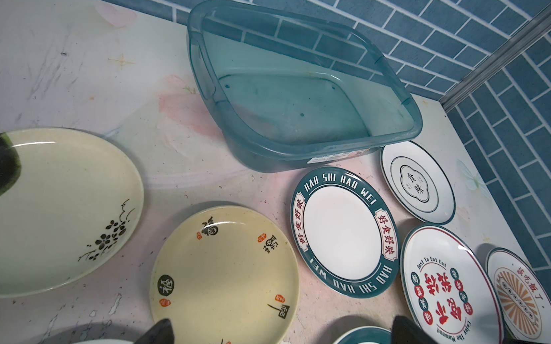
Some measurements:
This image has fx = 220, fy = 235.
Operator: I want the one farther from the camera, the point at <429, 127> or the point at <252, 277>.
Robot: Between the point at <429, 127> and the point at <252, 277>, the object deeper in the scene is the point at <429, 127>.
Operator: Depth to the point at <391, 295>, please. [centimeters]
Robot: Relative to the camera, the point at <391, 295> sits at a depth of 29.8 cm.
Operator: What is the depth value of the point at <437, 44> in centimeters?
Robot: From the lens, the point at <437, 44> is about 55.8 cm away.
